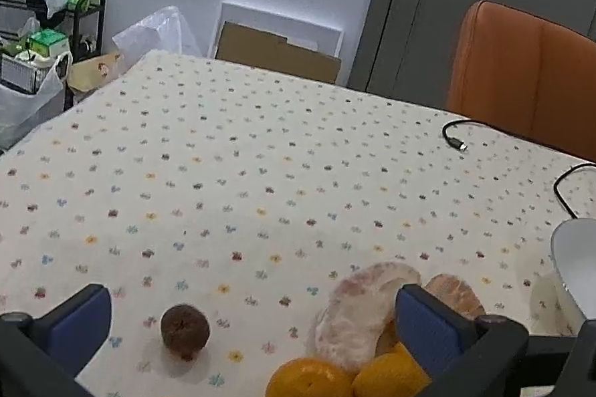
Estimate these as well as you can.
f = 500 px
Which is the more faraway one, the wrinkled brown round fruit located at (184, 328) or the round orange citrus fruit located at (307, 391)?
Answer: The wrinkled brown round fruit
Kindly provide the distance between the wrinkled brown round fruit located at (184, 328) and the round orange citrus fruit located at (307, 391). Roughly is fine.
Answer: 3 inches
Give me the width of the wrinkled brown round fruit located at (184, 328), please. Roughly is fine.
Answer: 1 inch
